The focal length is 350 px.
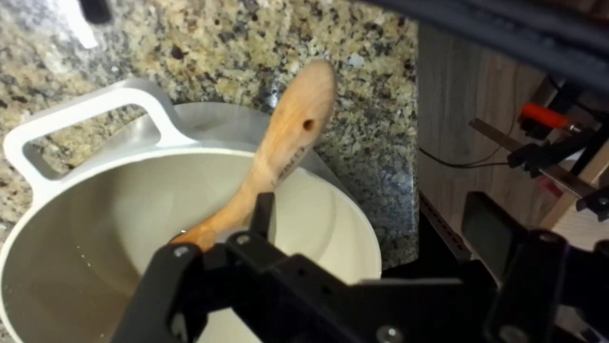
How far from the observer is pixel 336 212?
1.061 feet

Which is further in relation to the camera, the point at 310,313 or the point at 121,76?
the point at 121,76

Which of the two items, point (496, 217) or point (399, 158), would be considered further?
point (399, 158)

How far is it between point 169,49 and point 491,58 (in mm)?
1301

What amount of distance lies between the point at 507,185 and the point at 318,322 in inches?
69.95

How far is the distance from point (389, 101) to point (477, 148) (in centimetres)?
132.1

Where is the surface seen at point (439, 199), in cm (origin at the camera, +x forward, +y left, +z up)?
(157.4, -60.1, -12.2)

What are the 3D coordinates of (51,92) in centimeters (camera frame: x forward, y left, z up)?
(25.3, 18.6, 5.8)

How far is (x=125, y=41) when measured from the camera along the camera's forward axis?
24.5 cm

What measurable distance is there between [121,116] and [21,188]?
0.11m

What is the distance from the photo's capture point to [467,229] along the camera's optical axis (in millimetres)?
155

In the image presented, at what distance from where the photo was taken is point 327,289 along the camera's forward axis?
8.5 centimetres

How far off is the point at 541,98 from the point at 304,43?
145.3cm

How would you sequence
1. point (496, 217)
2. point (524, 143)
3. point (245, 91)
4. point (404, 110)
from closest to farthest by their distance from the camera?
point (496, 217) < point (245, 91) < point (404, 110) < point (524, 143)

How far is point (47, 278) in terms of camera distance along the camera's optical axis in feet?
0.79

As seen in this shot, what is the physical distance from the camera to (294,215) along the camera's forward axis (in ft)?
1.13

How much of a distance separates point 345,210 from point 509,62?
1.29m

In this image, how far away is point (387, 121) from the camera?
1.053 ft

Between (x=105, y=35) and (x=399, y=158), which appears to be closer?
(x=105, y=35)

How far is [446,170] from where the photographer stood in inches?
58.84

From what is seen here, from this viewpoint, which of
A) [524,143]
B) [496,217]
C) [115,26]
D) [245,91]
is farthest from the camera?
[524,143]

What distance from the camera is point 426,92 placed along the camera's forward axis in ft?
4.24

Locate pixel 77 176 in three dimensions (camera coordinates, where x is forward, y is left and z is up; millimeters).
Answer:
(179, 117, -2)
